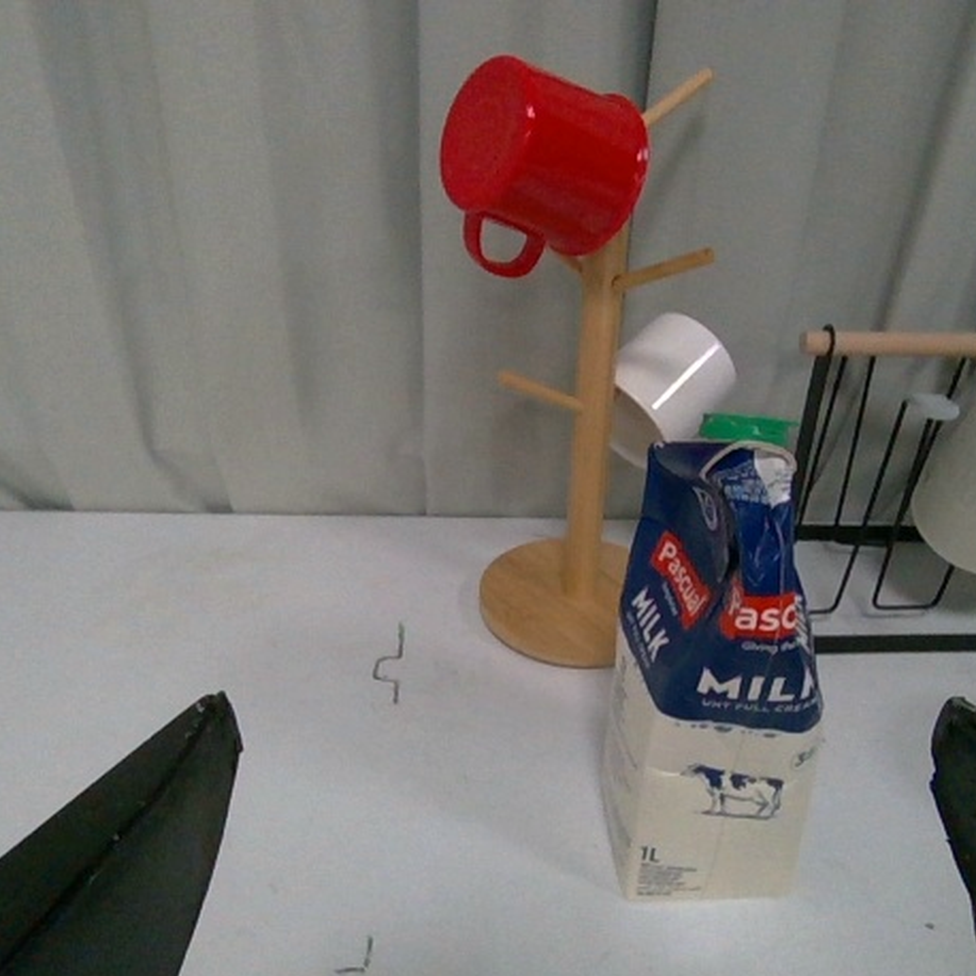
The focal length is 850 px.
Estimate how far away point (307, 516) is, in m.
0.642
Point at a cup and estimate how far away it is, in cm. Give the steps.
Position in the image: (542, 154)
Opposite edges: (441, 142), (632, 211)
Size in pixels = √((632 − 441)² + (211 − 142)²) = 203 px
Real size ≈ 9.1 cm
Distance from the camera = focal length × real size ÷ size in pixels = 850 × 9.1 ÷ 203 = 38.1 cm
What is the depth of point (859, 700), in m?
0.479
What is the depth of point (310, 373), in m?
0.551
